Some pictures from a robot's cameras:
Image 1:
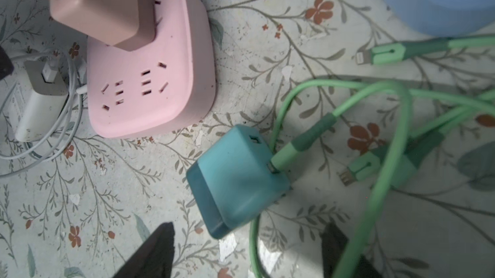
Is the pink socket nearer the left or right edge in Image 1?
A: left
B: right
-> A
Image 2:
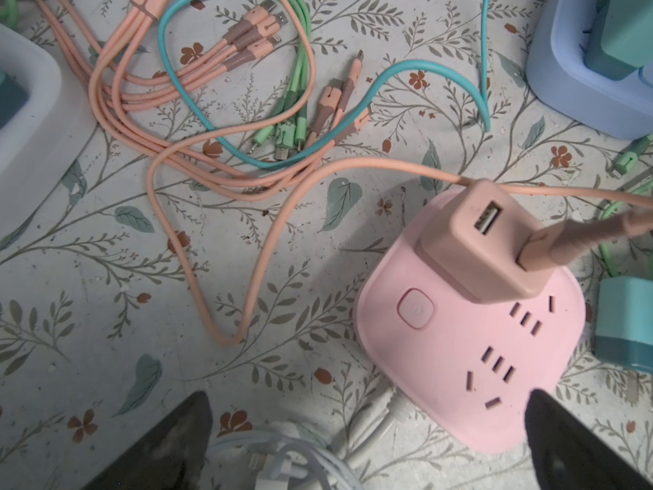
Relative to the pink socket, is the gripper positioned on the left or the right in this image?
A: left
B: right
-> A
